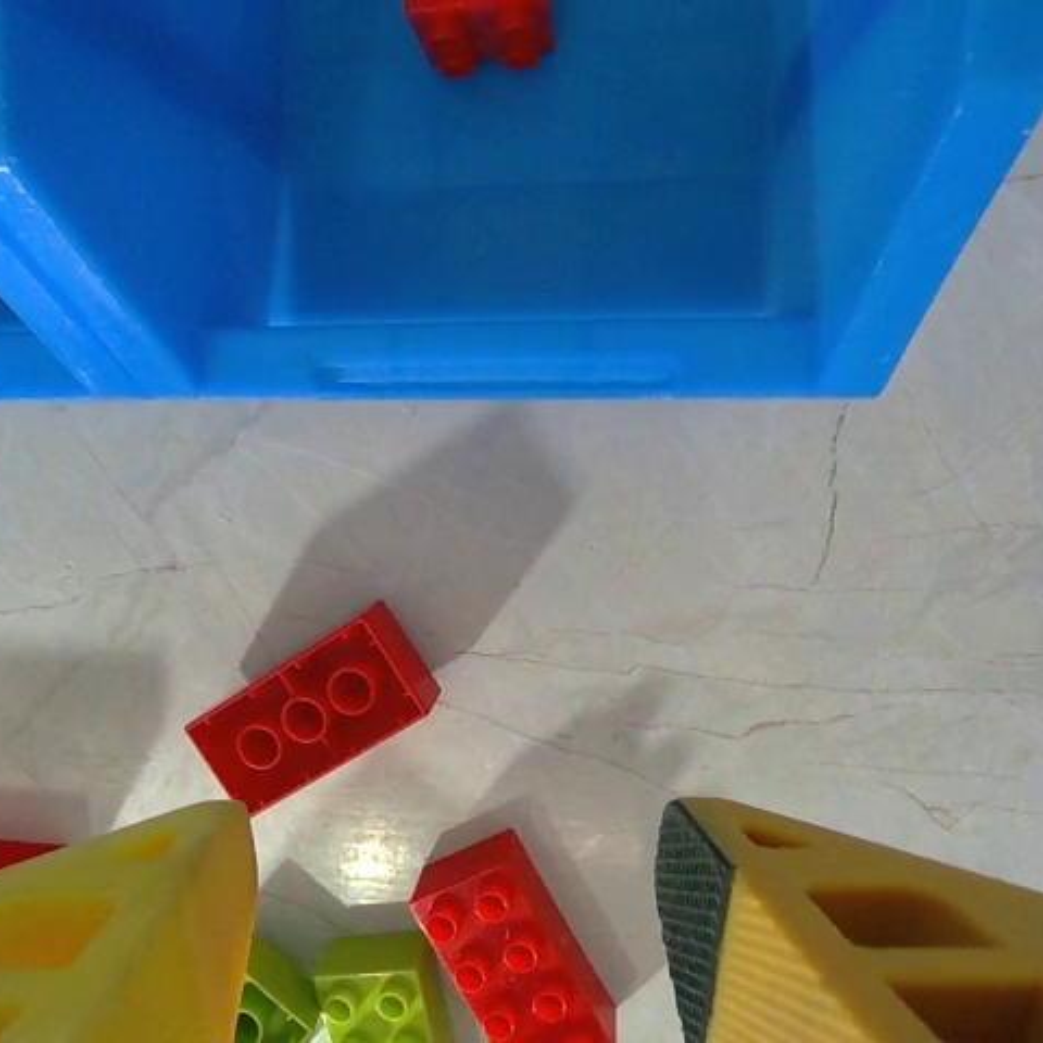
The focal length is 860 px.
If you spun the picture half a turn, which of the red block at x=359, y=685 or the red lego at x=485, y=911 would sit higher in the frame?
the red lego

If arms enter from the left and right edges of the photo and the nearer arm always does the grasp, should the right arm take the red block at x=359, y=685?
no

